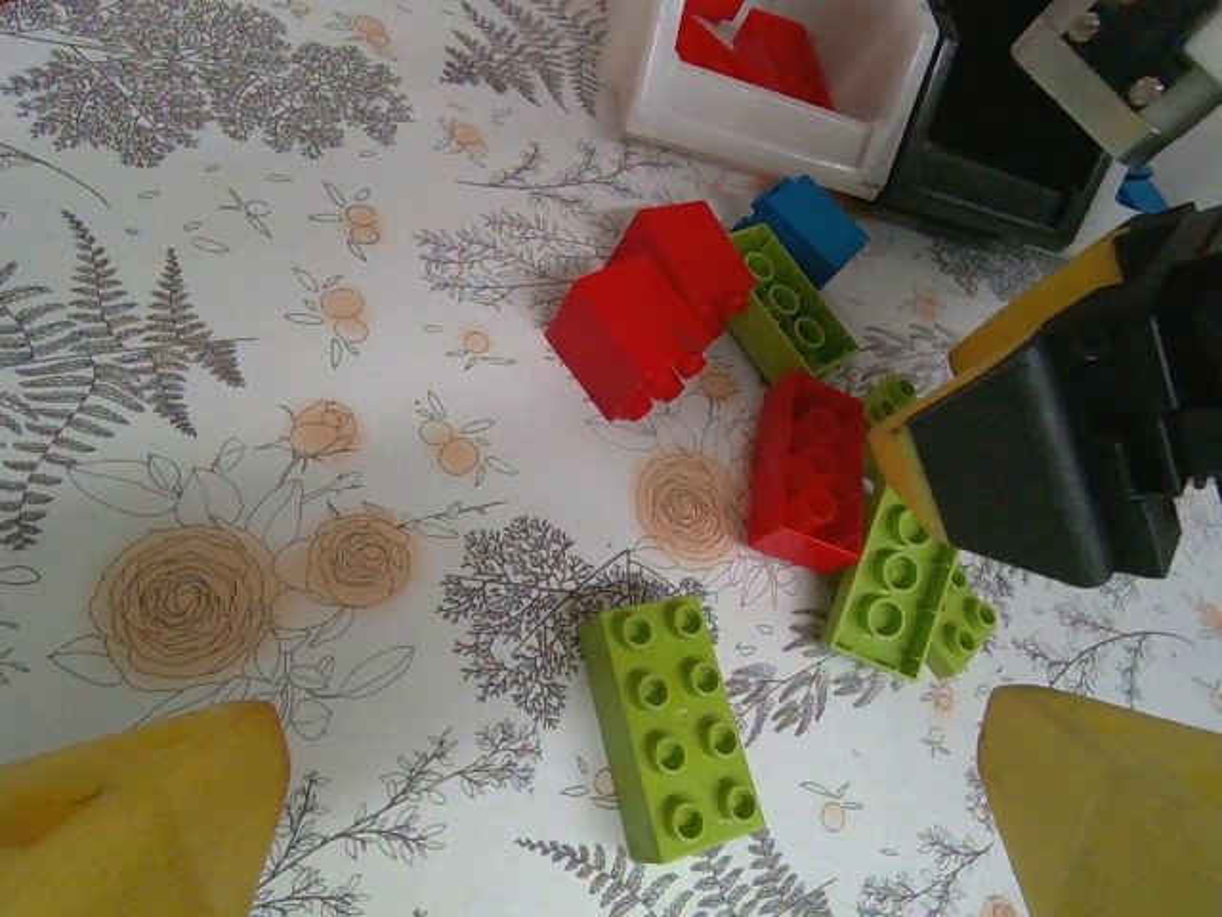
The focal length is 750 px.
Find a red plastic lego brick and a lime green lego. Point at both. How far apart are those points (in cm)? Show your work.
Red plastic lego brick: at (808, 501), depth ≈ 24.5 cm
Lime green lego: at (676, 759), depth ≈ 19.1 cm
Difference across the image ≈ 7.9 cm
Depth difference = 24.5 - 19.1 = 5.4 cm
Distance = √(difference across the image² + depth difference²) = √(7.9² + 5.4²) = 9.6 cm
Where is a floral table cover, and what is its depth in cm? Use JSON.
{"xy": [312, 478], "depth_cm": 20.5}
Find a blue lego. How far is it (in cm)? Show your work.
Location: (821, 237)
Edge pixels: (762, 194), (843, 266)
Size in pixels = √((843 - 762)² + (266 - 194)²) = 108 px
Actual size ≈ 4.2 cm
Distance = focal length · actual size / size in pixels = 750 · 4.2 / 108 = 29.2 cm
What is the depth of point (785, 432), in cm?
25.0
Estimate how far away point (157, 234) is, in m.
0.218
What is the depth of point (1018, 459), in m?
0.168
